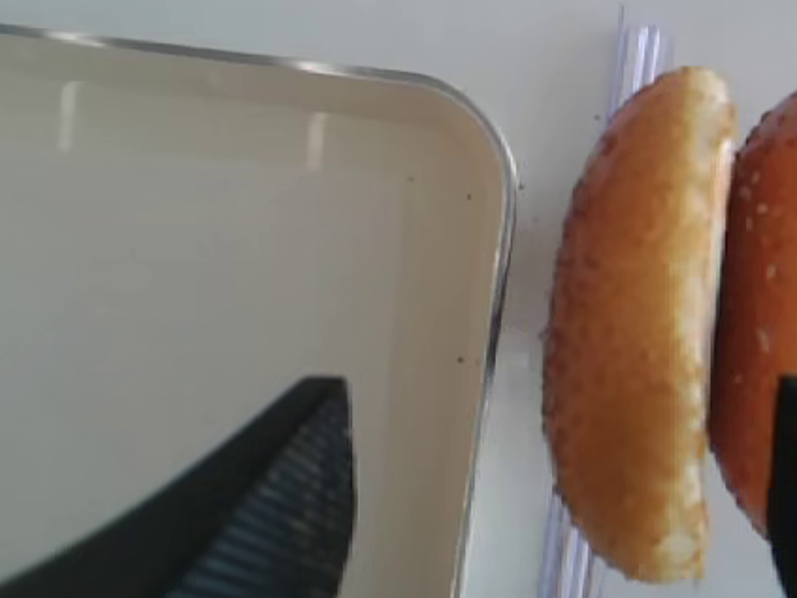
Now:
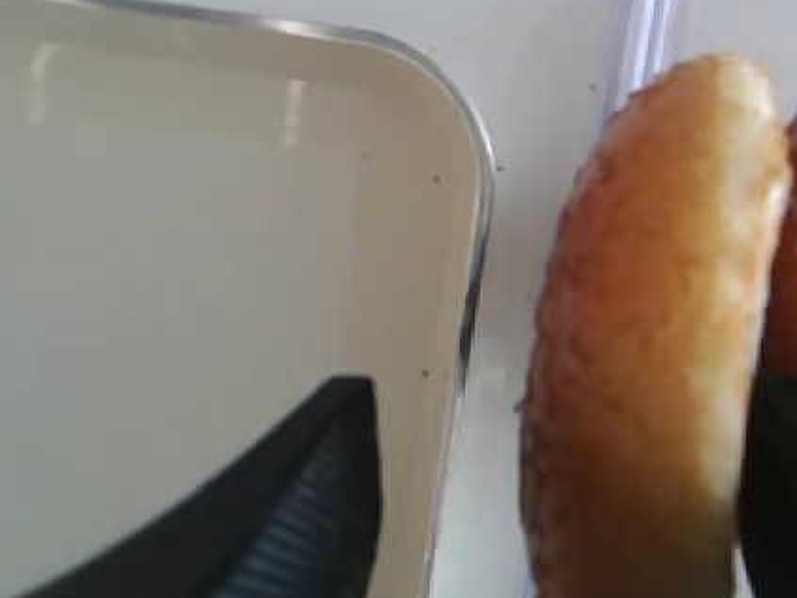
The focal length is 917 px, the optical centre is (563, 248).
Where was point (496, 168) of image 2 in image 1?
[519, 185]
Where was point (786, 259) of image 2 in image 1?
[739, 231]
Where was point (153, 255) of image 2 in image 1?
[235, 264]
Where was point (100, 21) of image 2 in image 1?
[196, 72]
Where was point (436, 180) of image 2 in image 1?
[468, 196]
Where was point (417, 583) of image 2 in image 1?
[455, 539]
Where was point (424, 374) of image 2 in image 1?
[460, 360]
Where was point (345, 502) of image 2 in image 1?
on the gripper
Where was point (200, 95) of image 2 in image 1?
[275, 131]
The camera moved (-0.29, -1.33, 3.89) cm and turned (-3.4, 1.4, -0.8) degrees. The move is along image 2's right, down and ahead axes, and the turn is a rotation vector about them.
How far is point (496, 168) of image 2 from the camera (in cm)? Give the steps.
Match in image 1: (519, 185)
Lens distortion: small
Without the rotation = (519, 185) rotated by (3.4, -1.4, 0.8) degrees = (497, 129)
Parallax in y = 129 − 168 = -39 px
Pixels from centre = 129 − 248 = -119 px
Depth = (focal length × move down − pixels from centre × move ahead) / parallax = (917 × (-1.33) − (-119) × 3.89) / (-39) = (-1219.61 − (-462.91)) / (-39) = -756.7 / (-39) = 19.4 cm
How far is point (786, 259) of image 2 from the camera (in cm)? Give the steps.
Match in image 1: (739, 231)
Lens distortion: small
Without the rotation = (739, 231) rotated by (3.4, -1.4, 0.8) degrees = (717, 179)
Parallax in y = 179 − 259 = -80 px
Pixels from centre = 179 − 248 = -69 px
Depth = (focal length × move down − pixels from centre × move ahead) / parallax = (917 × (-1.33) − (-69) × 3.89) / (-80) = (-1219.61 − (-268.41)) / (-80) = -951.2 / (-80) = 11.9 cm
